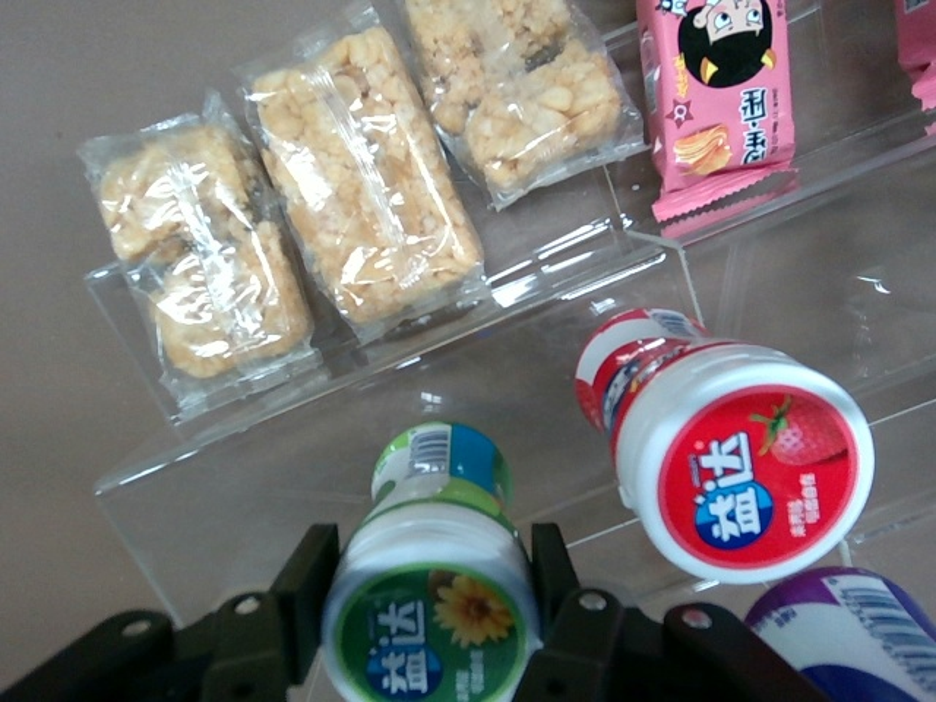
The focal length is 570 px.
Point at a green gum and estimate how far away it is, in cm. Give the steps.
Location: (432, 614)
Edge pixels: (340, 561), (527, 561)
Apparent size = 527 - 340 = 187 px
True size ≈ 4.5 cm
Distance from the camera = focal length · true size / apparent size = 570 · 4.5 / 187 = 13.7 cm
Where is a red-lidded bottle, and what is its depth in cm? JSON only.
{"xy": [745, 461], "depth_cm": 12.5}
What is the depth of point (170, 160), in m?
0.22
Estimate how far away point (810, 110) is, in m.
0.27
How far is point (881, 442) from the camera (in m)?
0.31
